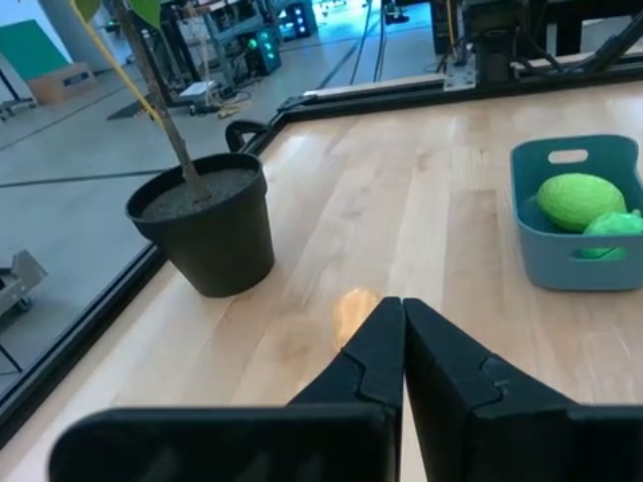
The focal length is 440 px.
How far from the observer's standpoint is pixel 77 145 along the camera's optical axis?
4.279m

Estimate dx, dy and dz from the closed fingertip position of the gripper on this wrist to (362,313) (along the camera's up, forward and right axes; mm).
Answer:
(-30, 189, 7)

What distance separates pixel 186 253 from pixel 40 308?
208.3cm

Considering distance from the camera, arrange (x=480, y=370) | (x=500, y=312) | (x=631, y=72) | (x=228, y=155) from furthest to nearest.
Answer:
(x=631, y=72), (x=228, y=155), (x=500, y=312), (x=480, y=370)

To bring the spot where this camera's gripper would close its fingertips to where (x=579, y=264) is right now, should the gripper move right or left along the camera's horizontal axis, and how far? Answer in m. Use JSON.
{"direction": "right", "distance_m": 0.156}

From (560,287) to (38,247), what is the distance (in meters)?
2.938

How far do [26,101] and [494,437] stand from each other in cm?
695.5

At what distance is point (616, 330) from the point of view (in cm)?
26.9

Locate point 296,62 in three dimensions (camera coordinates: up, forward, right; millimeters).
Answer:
(2005, 4920, -267)

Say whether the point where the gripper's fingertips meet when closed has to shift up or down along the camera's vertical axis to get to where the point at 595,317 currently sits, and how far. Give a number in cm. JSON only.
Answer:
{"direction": "down", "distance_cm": 3.3}

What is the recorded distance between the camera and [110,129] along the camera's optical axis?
4.522 metres

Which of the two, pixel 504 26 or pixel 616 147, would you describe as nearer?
pixel 616 147

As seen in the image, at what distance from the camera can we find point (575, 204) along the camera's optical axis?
1.076 feet

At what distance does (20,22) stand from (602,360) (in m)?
6.786

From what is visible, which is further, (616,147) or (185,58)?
(185,58)

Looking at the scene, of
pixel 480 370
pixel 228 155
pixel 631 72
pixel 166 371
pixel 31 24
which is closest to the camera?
pixel 480 370

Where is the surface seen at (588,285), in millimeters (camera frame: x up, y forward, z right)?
(-32, 292, 192)

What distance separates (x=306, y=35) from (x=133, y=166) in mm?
3125

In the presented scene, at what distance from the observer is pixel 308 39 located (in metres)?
5.374

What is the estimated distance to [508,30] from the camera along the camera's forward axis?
609 mm

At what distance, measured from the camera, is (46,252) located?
255.6 centimetres

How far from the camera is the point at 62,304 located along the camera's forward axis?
6.773 ft

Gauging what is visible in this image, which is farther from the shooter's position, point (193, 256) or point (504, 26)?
point (504, 26)

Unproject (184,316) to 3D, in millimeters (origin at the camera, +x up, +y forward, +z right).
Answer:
(-68, 401, -122)

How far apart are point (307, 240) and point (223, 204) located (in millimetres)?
129

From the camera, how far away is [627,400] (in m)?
0.230

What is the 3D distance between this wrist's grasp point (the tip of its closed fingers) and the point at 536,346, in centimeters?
21.5
